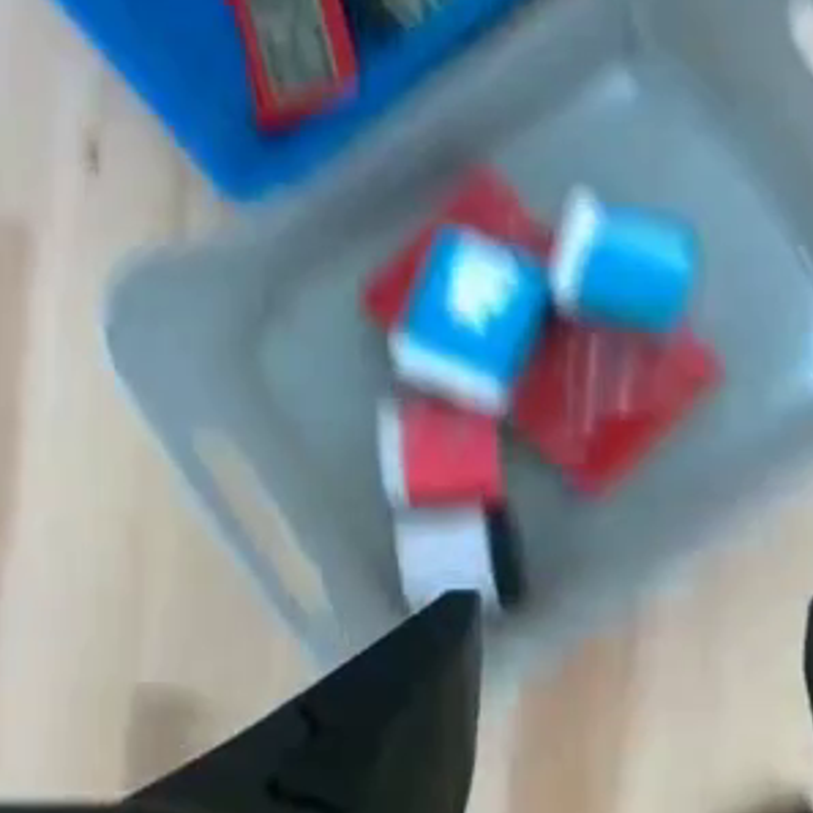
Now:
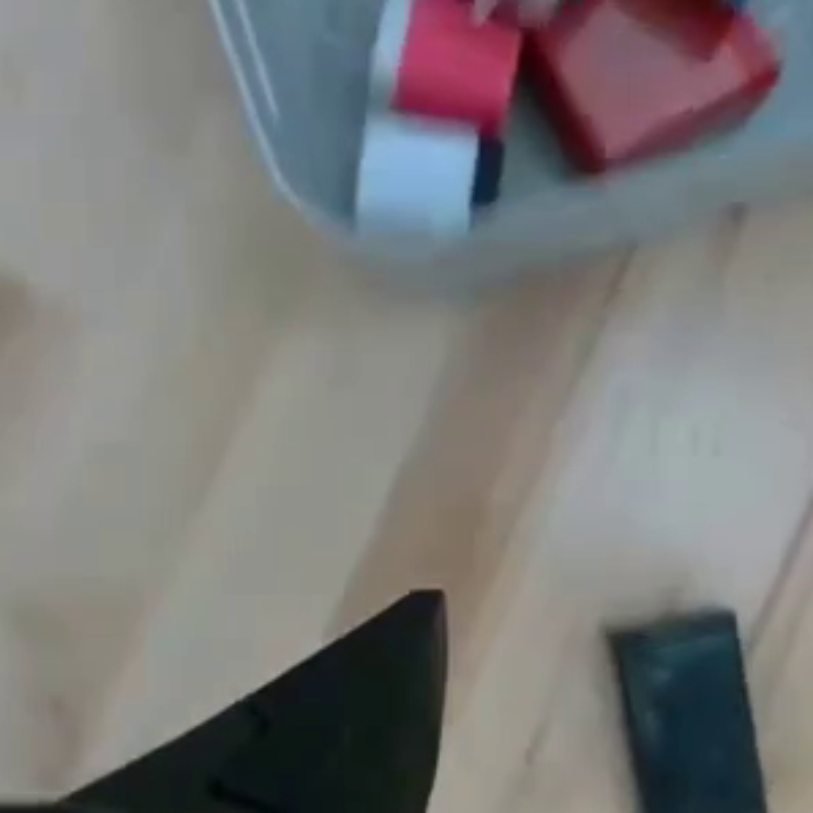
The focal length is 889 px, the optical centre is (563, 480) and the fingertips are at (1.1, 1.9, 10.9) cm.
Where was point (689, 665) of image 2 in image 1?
out of view
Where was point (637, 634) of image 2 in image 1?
out of view
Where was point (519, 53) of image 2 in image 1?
[498, 439]
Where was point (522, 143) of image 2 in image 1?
[526, 468]
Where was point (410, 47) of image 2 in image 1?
[410, 463]
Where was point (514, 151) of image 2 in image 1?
[521, 477]
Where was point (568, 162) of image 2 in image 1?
[568, 483]
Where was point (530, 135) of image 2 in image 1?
[528, 467]
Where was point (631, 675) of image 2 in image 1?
out of view
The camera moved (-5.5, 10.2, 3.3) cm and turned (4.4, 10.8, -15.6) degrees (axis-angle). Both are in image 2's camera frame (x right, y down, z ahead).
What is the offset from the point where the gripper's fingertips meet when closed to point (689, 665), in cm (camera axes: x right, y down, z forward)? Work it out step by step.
In image 1: out of view, so can't triangulate
Depth by eye ~ 24.2 cm
Right of the camera = (x - centre x) * depth / focal length = (689 - 563) * 24.2 / 889 = 3.4 cm
Down from the camera = (y - centre y) * depth / focal length = (665 - 480) * 24.2 / 889 = 5.0 cm
Offset = (right, down, depth) - fingertips = (3.4, 5.0, 24.2) - (1.1, 1.9, 10.9) = (2.3, 3.1, 13.3) cm
Between the fingers? no
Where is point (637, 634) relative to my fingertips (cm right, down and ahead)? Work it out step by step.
In image 1: out of view, so can't triangulate
Depth by eye ~ 24.8 cm
Right of the camera = (x - centre x) * depth / focal length = (637 - 563) * 24.8 / 889 = 2.1 cm
Down from the camera = (y - centre y) * depth / focal length = (634 - 480) * 24.8 / 889 = 4.3 cm
Offset = (right, down, depth) - fingertips = (2.1, 4.3, 24.8) - (1.1, 1.9, 10.9) = (1.0, 2.4, 13.9) cm
Between the fingers? no
